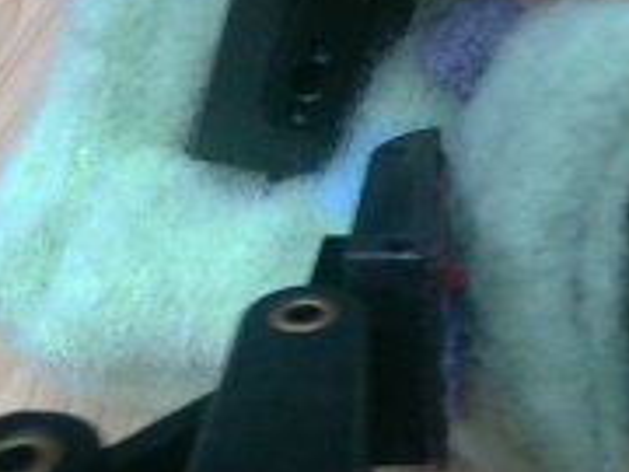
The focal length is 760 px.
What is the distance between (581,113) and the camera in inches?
3.07

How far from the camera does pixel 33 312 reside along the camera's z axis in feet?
0.316

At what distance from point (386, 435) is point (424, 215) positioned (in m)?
0.022

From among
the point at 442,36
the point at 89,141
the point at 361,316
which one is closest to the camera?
the point at 361,316

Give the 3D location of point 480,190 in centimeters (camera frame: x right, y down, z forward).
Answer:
(1.8, -0.5, 8.3)

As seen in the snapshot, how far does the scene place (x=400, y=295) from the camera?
0.072m

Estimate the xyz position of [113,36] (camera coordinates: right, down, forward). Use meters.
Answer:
(-0.029, -0.029, 0.115)

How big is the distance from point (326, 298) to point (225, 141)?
1.85 inches

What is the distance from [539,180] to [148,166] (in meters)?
0.061

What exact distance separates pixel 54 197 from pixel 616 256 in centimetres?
6.9

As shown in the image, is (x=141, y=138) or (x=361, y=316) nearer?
(x=361, y=316)

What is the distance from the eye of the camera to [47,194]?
4.01 inches

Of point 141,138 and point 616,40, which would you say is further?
point 141,138

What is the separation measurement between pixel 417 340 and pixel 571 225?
0.021 meters

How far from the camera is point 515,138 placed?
0.081m

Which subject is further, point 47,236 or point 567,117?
point 47,236

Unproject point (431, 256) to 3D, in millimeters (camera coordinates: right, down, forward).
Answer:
(11, 2, 72)

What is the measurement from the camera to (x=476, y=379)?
0.266ft

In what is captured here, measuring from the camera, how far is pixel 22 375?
16.5cm

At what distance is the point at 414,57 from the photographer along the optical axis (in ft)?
0.305

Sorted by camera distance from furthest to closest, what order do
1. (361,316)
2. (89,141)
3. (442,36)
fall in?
(89,141) → (442,36) → (361,316)

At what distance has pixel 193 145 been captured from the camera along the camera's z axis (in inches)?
4.43
